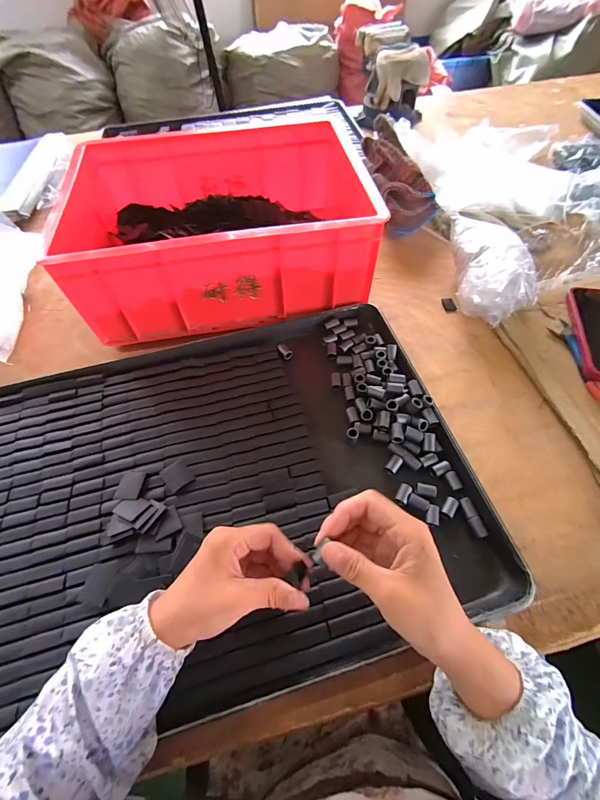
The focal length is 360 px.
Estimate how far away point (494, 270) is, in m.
0.489
